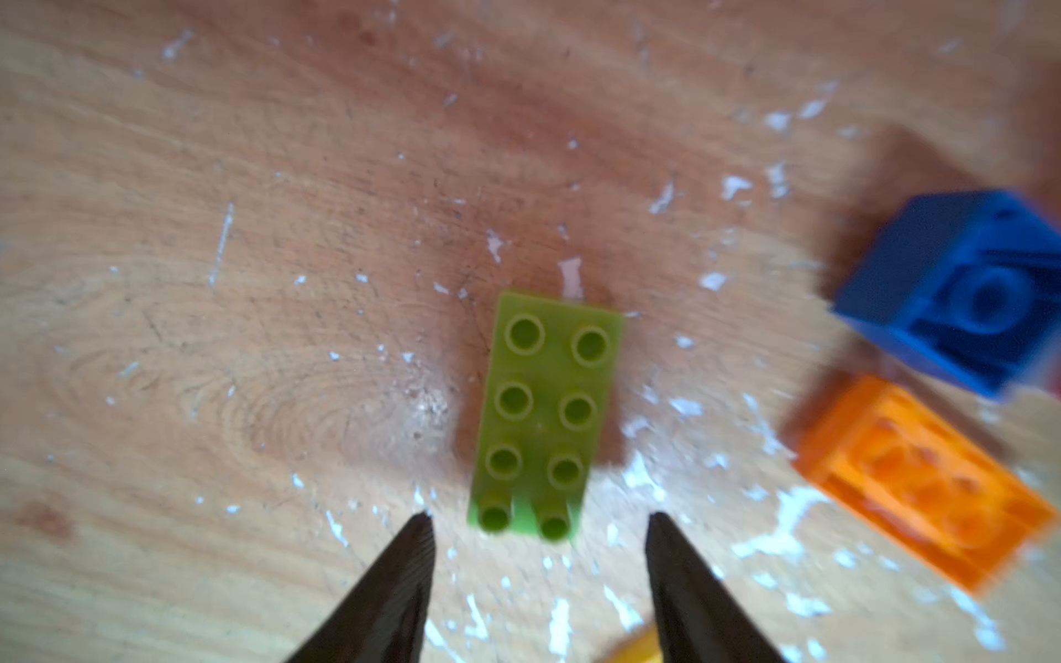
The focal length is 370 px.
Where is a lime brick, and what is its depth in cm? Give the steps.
Position in the image: (546, 414)
Opposite edges: (483, 407), (602, 431)
Apparent size = sqrt((602 - 483)^2 + (431 - 407)^2) = 121 px
Real size: about 3.0 cm
Depth = focal length * real size / apparent size = 370 * 3.0 / 121 = 9.2 cm
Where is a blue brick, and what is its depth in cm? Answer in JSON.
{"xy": [965, 292], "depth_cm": 7.9}
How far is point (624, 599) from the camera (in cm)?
12.1
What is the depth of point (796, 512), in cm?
11.5
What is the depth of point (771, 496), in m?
0.113
